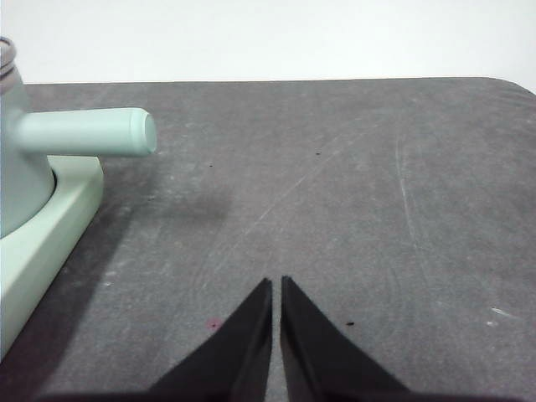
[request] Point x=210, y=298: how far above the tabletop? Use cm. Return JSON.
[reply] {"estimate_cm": 0.0}
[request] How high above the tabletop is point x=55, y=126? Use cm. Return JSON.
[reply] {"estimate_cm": 11.6}
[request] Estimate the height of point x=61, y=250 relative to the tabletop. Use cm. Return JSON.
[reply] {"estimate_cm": 3.5}
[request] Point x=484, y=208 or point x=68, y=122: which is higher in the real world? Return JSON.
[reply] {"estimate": "point x=68, y=122"}
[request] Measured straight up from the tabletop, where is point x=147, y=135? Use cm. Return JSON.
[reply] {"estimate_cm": 11.0}
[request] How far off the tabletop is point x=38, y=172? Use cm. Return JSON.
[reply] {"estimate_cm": 7.9}
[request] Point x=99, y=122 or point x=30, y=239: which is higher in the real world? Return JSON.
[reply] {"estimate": "point x=99, y=122"}
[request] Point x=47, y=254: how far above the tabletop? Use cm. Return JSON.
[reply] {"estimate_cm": 4.6}
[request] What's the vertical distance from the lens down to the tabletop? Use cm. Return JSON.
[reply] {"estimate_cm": 21.0}
